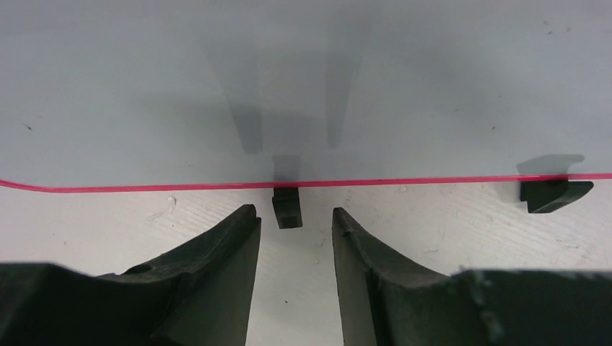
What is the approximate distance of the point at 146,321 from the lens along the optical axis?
53mm

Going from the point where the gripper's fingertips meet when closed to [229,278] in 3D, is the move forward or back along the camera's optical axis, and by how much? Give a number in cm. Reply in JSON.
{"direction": "back", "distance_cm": 5.5}

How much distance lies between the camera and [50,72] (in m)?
0.074

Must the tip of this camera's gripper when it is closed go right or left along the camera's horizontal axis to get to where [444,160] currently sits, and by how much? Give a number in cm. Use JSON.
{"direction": "right", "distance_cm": 6.7}

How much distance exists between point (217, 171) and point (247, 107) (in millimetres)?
60

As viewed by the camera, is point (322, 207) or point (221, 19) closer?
point (221, 19)

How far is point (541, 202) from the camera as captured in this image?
0.166 metres

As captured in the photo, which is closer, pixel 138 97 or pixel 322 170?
pixel 138 97

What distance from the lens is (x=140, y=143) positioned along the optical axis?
116mm

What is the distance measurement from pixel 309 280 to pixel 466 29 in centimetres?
16.1

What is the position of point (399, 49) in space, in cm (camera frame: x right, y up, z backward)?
(2.2, 2.9, -7.0)

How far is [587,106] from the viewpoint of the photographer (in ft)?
0.308

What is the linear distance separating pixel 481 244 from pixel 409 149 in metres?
0.103

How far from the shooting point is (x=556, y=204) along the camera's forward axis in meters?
0.163

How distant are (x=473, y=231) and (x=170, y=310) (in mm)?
182

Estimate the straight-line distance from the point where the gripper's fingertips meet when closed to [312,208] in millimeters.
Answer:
37

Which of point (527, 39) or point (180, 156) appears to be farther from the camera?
point (180, 156)

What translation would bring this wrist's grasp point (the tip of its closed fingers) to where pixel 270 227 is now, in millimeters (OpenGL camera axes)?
(-15, -13, -37)

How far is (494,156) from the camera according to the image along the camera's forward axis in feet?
0.438

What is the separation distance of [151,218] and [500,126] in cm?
18.3

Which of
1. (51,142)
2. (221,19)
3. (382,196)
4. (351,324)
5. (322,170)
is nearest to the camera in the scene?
(221,19)

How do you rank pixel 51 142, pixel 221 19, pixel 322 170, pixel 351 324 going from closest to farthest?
1. pixel 221 19
2. pixel 351 324
3. pixel 51 142
4. pixel 322 170

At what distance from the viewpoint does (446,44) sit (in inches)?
2.71

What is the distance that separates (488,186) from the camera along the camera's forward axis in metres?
0.183

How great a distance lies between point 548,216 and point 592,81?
0.439 ft

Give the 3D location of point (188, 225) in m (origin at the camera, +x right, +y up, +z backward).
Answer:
(-0.069, -0.029, -0.187)

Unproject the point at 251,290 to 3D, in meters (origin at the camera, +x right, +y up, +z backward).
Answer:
(-0.022, -0.048, -0.131)
